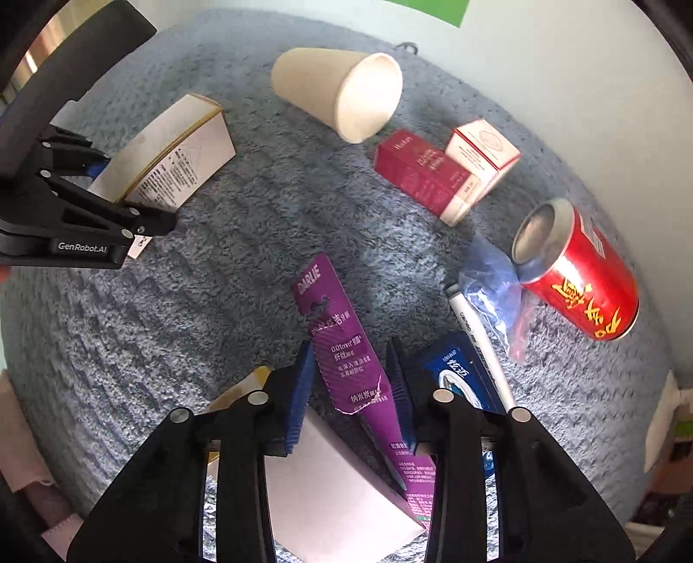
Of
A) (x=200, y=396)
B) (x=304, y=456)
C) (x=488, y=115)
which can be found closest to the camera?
(x=304, y=456)

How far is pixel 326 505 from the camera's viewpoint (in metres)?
0.083

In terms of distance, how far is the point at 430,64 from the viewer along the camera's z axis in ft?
0.767

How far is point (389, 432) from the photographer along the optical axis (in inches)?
4.05

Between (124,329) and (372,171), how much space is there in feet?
0.653

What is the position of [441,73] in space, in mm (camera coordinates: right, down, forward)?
(108, -248, 229)

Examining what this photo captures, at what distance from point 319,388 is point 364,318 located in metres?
0.044

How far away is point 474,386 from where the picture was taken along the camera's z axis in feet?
0.382

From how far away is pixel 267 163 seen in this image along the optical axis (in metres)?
0.166

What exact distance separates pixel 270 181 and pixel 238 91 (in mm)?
133

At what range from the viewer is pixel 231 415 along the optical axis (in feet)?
0.210

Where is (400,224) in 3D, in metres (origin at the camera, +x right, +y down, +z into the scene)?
(0.031, -0.036, 0.160)

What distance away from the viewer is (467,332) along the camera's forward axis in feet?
0.454

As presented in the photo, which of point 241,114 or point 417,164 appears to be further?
point 241,114

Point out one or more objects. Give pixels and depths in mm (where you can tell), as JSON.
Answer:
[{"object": "pen", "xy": [481, 347], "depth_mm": 131}, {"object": "purple DARLIE pack", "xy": [334, 329]}, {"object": "white-and-yellow box", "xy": [338, 485], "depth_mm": 86}, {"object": "red can", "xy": [581, 273]}, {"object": "blue gum pack", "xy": [455, 373], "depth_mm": 119}, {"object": "blue plastic bag", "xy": [494, 286]}]

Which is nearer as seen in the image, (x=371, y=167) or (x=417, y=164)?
(x=417, y=164)

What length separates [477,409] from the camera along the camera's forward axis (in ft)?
0.226

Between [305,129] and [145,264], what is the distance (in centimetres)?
15.2
